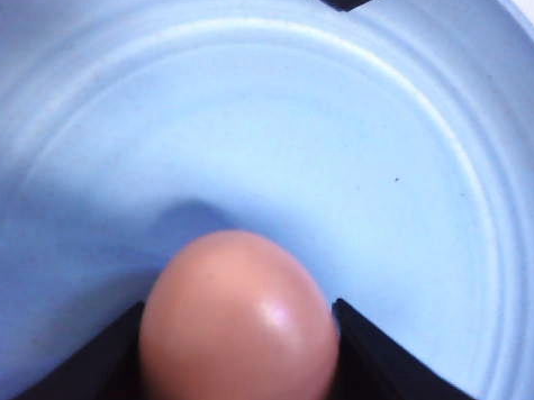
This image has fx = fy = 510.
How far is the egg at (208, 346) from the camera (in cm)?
10.3
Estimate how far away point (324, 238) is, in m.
0.16
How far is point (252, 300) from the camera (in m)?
0.10
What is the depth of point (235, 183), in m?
0.15
